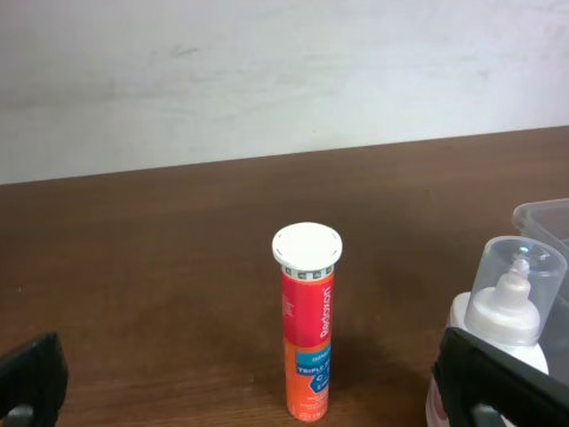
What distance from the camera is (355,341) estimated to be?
1.013 ft

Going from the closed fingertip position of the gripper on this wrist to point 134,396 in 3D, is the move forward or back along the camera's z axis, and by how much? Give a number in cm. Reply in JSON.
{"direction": "forward", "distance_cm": 17.5}

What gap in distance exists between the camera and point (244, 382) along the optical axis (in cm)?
27.9

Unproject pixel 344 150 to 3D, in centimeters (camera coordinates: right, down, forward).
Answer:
(9.6, -10.3, 63.5)

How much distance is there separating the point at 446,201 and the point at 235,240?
0.26 meters

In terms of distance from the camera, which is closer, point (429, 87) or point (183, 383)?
point (183, 383)

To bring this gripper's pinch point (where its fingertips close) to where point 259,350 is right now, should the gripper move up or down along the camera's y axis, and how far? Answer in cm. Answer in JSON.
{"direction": "down", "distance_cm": 7.4}

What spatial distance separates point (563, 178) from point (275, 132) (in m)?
0.40

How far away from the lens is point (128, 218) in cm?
48.2

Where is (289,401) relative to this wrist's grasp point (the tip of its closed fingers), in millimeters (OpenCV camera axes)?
(11, 90, 158)

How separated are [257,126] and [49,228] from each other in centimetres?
33.0

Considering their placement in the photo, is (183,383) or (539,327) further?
(183,383)

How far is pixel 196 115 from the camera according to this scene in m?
0.58

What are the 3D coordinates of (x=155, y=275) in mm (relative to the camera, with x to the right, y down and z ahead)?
(-132, 64, 386)

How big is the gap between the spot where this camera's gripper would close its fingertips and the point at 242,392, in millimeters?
202

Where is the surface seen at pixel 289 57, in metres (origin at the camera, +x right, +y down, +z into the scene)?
(0.007, -0.226, 0.559)

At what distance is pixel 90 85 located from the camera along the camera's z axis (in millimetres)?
534

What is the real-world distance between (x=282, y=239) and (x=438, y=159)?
1.534 feet

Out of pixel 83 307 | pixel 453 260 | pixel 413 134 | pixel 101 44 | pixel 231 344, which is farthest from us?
pixel 413 134

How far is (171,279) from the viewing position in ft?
1.25

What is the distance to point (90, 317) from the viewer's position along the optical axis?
0.34m

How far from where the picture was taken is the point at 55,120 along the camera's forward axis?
55.0 cm

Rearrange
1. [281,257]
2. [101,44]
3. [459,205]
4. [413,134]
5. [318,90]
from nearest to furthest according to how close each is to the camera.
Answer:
[281,257], [459,205], [101,44], [318,90], [413,134]

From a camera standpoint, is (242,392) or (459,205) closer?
(242,392)

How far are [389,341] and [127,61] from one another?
488mm

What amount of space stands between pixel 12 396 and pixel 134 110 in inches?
21.82

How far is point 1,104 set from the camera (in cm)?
52.6
